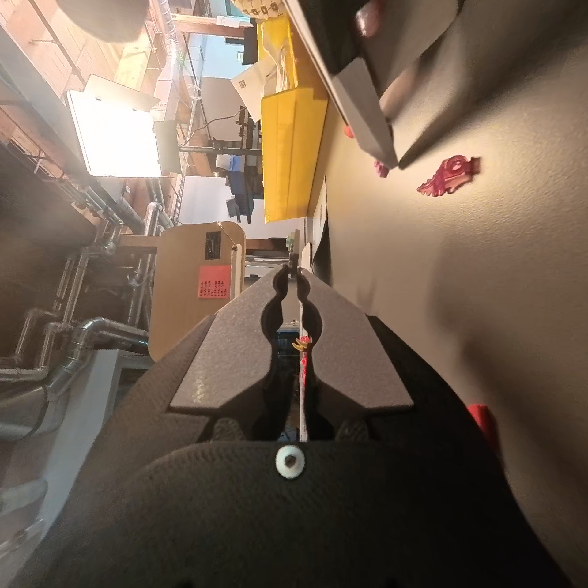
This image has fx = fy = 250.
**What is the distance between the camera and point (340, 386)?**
About 0.069 meters

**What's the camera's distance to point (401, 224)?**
About 0.149 meters

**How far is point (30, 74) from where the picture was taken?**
About 1.870 meters

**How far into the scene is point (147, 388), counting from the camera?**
About 0.068 meters

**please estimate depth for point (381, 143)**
About 0.139 meters

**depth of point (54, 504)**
About 2.230 meters

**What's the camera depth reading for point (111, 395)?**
About 2.587 meters

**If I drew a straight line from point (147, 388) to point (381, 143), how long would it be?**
About 0.159 meters

